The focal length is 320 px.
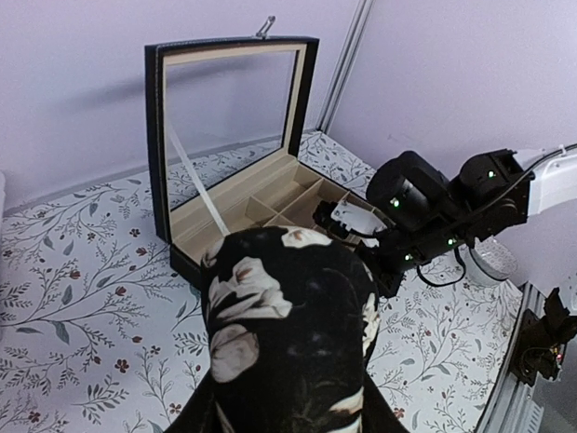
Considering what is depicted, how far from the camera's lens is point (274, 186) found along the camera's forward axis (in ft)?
1.853

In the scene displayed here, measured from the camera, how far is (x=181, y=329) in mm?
364

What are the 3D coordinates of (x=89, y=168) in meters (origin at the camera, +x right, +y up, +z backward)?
(-0.359, 0.086, -0.492)

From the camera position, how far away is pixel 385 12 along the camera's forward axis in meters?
0.686

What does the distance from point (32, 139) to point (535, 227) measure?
1025mm

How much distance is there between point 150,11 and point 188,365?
19.96 inches

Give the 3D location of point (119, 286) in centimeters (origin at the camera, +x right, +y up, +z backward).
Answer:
(-22.6, -9.4, -37.9)

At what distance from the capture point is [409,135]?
76.9 cm

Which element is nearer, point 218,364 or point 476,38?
point 218,364

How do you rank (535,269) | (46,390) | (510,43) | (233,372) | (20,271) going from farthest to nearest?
(535,269) → (510,43) → (20,271) → (46,390) → (233,372)

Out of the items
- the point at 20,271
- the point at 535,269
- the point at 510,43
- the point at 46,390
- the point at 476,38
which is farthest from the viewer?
the point at 535,269

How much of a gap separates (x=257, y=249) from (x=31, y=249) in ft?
1.546

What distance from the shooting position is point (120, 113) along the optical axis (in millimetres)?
474

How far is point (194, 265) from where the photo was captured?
393mm

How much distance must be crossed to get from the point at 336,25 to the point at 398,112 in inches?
10.95

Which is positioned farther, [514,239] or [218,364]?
[514,239]

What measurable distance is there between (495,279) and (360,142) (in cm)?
53.7

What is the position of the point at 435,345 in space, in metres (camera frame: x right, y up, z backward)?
(0.233, -0.204, -0.440)

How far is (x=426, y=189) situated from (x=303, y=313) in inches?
10.63

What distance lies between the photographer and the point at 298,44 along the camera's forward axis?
1.419 feet

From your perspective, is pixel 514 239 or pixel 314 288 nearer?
pixel 314 288

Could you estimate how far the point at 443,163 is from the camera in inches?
28.70

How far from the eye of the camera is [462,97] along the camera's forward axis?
0.637 meters
